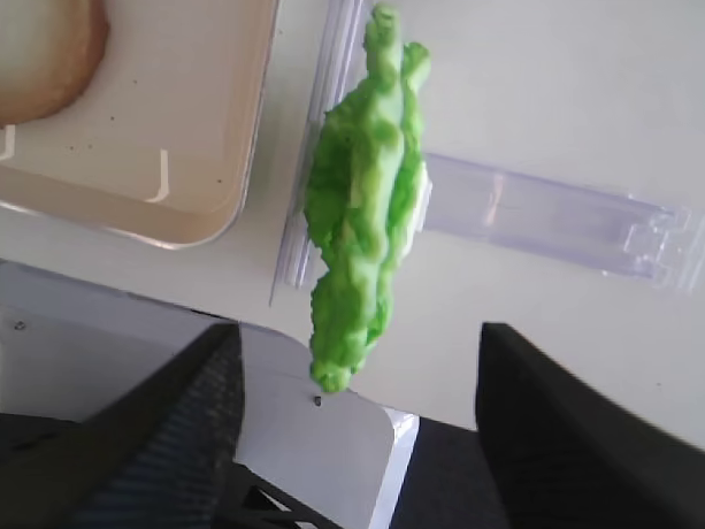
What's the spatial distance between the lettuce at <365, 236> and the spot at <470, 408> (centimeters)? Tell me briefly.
roughly 18.1 centimeters

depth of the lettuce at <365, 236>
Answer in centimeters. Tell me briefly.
Approximately 13.0 centimeters.

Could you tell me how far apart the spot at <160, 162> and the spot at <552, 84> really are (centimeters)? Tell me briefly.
Roughly 17.7 centimeters in a straight line.

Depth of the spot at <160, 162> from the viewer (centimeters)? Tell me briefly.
Estimated at 25.9 centimeters.

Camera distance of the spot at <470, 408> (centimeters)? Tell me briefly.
I'd say 28.4 centimeters.

